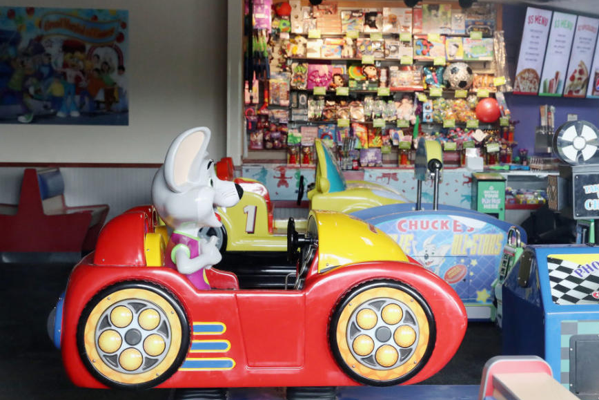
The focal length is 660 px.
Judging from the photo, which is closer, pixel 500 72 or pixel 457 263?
pixel 457 263

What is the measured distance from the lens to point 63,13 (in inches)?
255

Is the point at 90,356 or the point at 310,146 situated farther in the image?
the point at 310,146

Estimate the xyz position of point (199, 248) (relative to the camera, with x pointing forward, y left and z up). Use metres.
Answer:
(2.27, 0.34, -0.17)

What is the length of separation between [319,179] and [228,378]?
2.55 meters

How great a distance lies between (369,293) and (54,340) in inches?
40.4

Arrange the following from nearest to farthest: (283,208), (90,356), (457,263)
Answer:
(90,356)
(457,263)
(283,208)

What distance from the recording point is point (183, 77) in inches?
262

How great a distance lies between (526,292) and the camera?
2.35 meters

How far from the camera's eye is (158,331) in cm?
205

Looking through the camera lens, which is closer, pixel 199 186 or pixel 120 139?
pixel 199 186

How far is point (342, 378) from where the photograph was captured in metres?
2.13

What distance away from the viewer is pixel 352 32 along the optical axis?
6.78 m

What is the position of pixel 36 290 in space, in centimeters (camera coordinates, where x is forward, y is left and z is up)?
(499, 197, -68)

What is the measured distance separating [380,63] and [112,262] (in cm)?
536

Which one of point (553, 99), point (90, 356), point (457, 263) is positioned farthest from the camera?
point (553, 99)

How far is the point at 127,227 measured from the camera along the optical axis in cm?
220

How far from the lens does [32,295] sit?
484 centimetres

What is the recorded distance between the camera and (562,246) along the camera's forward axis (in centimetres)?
231

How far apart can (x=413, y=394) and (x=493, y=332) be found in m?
1.73

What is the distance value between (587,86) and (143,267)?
6656 mm

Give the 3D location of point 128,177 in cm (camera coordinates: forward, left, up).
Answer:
(660, 170, 22)

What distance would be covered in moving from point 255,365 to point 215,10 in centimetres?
508
